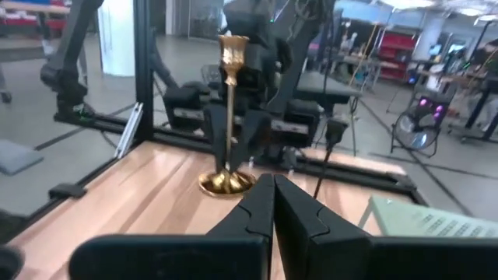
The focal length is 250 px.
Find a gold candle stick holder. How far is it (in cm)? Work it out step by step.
Position in the image: (223, 185)
Edge pixels: (227, 36), (227, 197)
Size in the image = 197 − 36 = 161 px
Physical size ≈ 16.0 cm
Depth = focal length × physical size / size in the image = 250 × 16.0 / 161 = 24.8 cm
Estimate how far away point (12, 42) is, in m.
3.379
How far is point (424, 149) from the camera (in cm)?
313.8
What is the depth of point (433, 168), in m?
2.760
